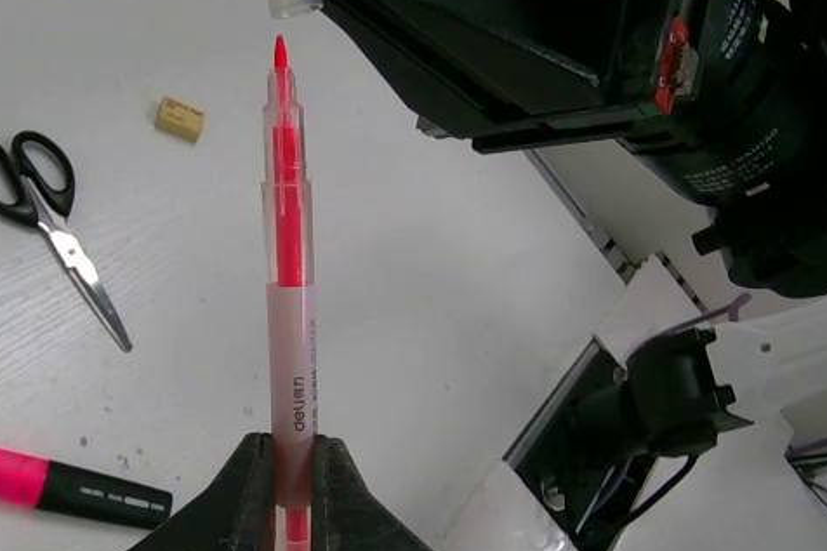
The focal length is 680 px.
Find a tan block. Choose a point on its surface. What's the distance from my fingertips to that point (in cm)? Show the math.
Where the fingertips would meet: pixel (299, 449), depth ≈ 14.9 cm
Tan block: pixel (179, 117), depth ≈ 49.7 cm
Forward = object depth - fingertip depth = 49.7 - 14.9 = 34.8 cm
Right of the fingertips ≈ -10.2 cm
Down from the fingertips ≈ -20.5 cm
Straight-line distance = √(forward² + right² + down²) = √(34.8² + (-10.2)² + (-20.5)²) = 41.7 cm
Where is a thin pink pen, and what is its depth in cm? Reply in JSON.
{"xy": [289, 280], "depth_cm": 13.4}
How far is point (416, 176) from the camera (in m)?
0.628
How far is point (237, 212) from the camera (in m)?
0.507
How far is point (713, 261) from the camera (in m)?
0.755
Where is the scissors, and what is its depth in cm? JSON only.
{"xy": [52, 228], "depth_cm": 42.6}
